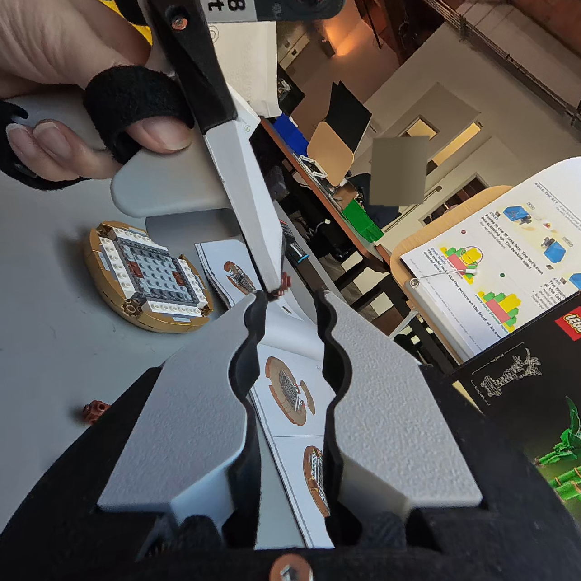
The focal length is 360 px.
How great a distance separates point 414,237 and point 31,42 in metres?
0.513

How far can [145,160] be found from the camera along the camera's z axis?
0.154 metres

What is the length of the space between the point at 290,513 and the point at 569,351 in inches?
11.64

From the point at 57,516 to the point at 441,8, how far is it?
6.135m

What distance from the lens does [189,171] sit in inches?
5.98

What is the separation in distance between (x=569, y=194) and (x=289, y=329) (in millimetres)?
465

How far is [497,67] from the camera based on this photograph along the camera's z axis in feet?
15.122

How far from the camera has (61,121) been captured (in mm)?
174

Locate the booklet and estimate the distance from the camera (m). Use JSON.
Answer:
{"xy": [288, 394], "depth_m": 0.338}

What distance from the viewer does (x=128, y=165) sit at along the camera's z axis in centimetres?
15.5

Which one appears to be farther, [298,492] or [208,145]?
[298,492]

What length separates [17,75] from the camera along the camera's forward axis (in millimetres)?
166

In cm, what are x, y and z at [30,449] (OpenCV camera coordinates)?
(-11.2, 7.0, 15.3)

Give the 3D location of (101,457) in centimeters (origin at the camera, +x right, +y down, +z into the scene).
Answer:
(-3.7, 3.3, 6.9)

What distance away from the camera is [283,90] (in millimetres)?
2762

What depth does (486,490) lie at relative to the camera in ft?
0.201
